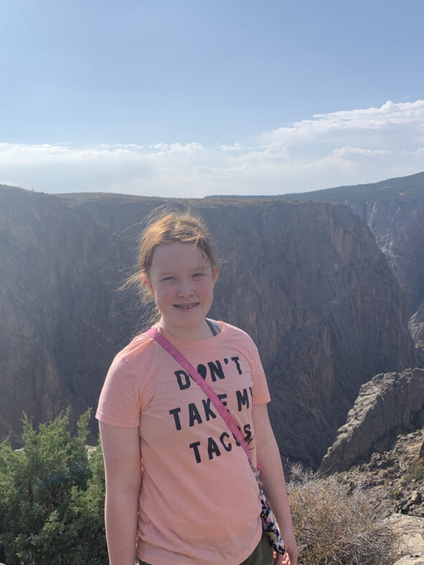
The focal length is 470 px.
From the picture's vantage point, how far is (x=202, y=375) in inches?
86.1

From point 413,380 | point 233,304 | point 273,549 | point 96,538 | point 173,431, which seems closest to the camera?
point 173,431

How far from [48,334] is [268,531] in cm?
3783

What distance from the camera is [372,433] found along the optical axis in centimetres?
2761

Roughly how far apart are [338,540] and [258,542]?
3.56 m

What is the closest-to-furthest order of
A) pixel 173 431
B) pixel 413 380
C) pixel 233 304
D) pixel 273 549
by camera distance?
pixel 173 431 → pixel 273 549 → pixel 413 380 → pixel 233 304

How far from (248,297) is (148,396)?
46.2 meters

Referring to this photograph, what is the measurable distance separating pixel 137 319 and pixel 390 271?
36655mm

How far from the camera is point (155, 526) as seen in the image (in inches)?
81.0

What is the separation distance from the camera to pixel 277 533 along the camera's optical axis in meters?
2.41

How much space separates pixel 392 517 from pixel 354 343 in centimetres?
4928

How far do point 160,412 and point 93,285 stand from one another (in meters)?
40.2

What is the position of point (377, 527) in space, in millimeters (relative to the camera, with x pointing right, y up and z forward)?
(2031, -3017, 5583)

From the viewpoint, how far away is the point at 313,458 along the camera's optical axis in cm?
3798

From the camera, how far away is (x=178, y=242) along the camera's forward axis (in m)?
2.31

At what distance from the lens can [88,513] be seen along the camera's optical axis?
5626mm

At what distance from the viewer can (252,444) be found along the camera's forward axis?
7.77 ft

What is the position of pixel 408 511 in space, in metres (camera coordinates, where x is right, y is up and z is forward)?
(6.63, -7.75, 15.29)

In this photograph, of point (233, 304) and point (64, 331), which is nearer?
point (64, 331)

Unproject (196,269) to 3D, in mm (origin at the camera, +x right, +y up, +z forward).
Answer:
(-75, 64, 2309)

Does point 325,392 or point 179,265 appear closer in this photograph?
point 179,265

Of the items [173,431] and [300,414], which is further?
[300,414]

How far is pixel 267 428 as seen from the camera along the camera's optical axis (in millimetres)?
2578
